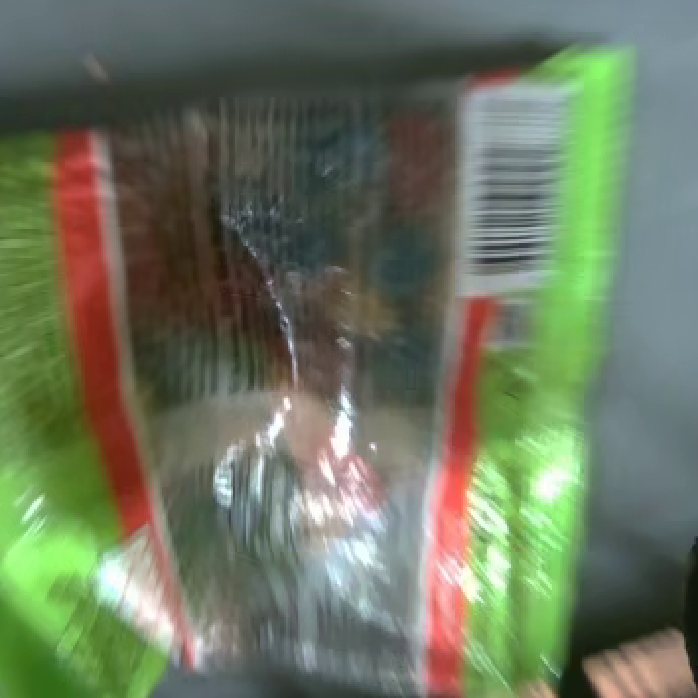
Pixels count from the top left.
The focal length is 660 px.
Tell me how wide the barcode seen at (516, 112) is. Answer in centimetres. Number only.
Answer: 1.9
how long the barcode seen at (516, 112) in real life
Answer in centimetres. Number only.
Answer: 4.0
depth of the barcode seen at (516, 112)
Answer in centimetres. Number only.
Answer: 12.5
